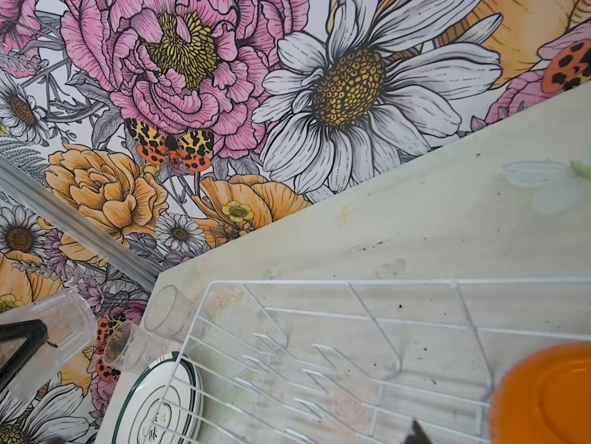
the spot at pixel (378, 60) distance from lens: 0.461 meters
distance from the spot at pixel (27, 6) to the spot at pixel (75, 258): 0.470 meters
camera proximity the spot at pixel (226, 271) vs the spot at pixel (189, 442): the spot at pixel (189, 442)
the spot at pixel (553, 131) z distance from camera: 0.431 meters
